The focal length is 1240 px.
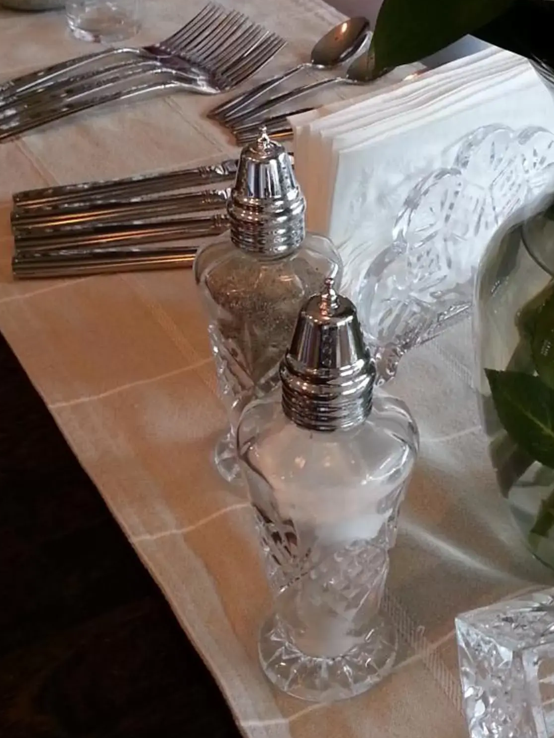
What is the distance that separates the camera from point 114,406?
54cm

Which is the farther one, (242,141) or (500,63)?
(242,141)

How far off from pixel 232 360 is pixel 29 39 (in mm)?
459

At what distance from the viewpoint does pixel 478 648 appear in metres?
0.38

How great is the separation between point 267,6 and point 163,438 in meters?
0.48

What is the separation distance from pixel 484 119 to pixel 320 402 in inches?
9.6

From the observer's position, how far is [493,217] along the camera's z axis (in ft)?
1.90

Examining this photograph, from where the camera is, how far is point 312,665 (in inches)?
16.7

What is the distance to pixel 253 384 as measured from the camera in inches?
20.0

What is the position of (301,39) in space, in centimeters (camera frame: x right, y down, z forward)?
(2, -23, 86)

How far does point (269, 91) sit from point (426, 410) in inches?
12.9

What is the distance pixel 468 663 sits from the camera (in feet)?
1.25

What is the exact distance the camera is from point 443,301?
1.87 feet

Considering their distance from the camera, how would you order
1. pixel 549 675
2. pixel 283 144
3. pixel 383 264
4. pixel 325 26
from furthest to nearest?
pixel 325 26 > pixel 283 144 > pixel 383 264 > pixel 549 675

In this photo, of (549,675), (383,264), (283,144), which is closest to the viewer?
(549,675)

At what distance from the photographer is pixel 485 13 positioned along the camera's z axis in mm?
327

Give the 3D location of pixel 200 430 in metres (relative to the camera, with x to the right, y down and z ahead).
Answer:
(-0.03, 0.03, 0.53)

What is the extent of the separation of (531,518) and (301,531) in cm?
9

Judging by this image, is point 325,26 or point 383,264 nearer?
point 383,264

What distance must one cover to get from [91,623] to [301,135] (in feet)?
0.73

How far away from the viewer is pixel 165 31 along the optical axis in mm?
880

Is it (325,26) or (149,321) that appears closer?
(149,321)

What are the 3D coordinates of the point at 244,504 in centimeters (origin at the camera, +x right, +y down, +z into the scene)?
(-1, 5, 49)
